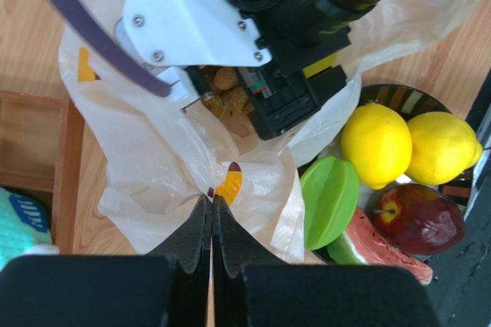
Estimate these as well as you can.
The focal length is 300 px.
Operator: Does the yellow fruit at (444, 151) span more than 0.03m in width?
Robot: Yep.
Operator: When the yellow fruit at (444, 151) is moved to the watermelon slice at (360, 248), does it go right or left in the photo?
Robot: Left.
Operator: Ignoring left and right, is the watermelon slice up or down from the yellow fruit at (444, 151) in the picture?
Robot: Down.
